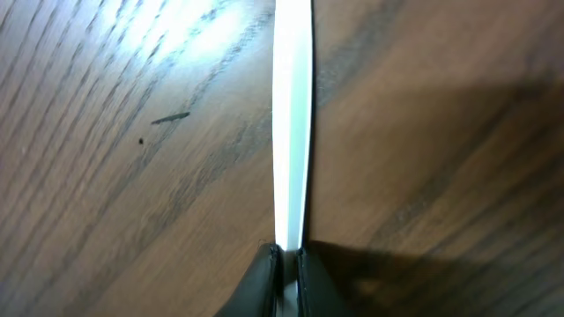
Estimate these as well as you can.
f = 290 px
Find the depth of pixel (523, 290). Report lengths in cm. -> Pixel (523, 290) sits about 8.9 centimetres away.
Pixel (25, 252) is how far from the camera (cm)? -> Roughly 11.6 centimetres from the viewpoint.
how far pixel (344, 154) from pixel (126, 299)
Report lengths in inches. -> approx 4.1 inches
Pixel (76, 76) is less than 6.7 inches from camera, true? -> Yes.
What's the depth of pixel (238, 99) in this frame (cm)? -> Somewhere near 8.8 centimetres.
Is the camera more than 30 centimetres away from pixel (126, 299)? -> No.
